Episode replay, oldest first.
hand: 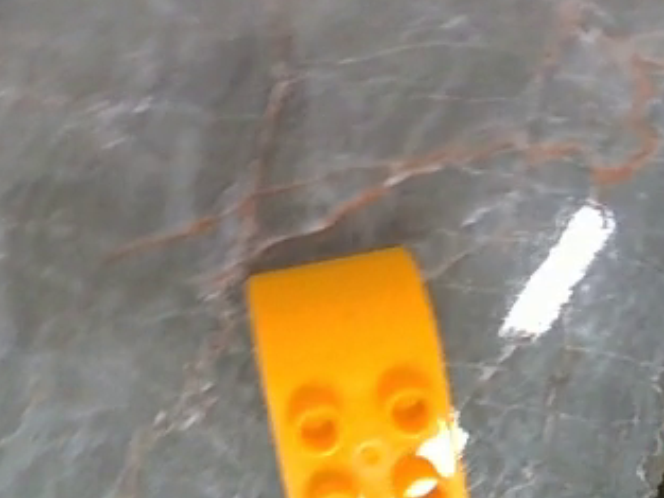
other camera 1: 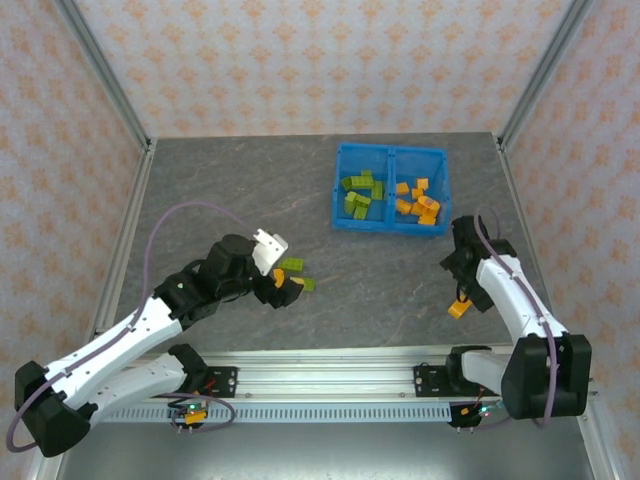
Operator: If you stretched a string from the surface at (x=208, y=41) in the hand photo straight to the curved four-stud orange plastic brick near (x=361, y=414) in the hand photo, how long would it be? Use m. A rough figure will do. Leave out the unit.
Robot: 0.07
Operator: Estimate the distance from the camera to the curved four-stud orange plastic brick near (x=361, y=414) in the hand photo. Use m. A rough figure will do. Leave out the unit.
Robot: 0.15
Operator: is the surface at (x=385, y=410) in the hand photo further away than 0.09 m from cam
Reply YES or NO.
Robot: YES
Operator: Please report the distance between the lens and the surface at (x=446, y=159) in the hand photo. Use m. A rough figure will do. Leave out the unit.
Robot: 0.16
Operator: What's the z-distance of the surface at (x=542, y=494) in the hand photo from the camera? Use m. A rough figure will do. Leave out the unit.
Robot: 0.18
